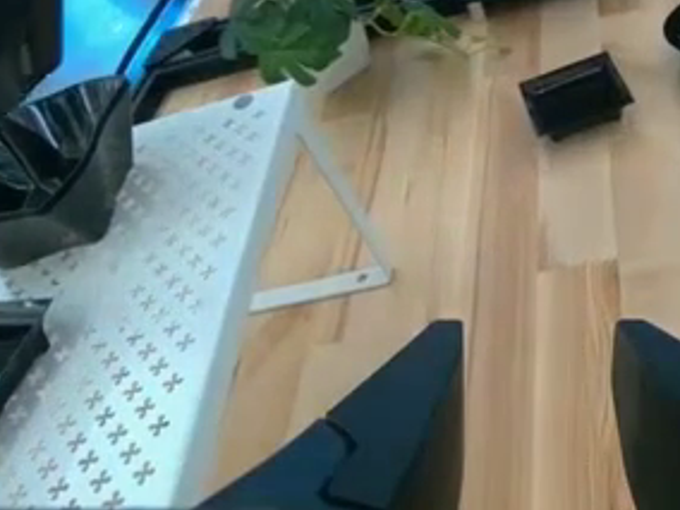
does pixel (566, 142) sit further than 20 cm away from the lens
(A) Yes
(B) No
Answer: (A)
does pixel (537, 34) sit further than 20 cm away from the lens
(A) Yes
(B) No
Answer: (A)
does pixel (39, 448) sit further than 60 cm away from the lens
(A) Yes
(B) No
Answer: (B)
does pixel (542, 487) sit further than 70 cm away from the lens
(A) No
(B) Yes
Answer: (A)
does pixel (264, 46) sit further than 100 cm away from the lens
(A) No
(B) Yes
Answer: (A)
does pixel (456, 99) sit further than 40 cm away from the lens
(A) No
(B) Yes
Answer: (B)
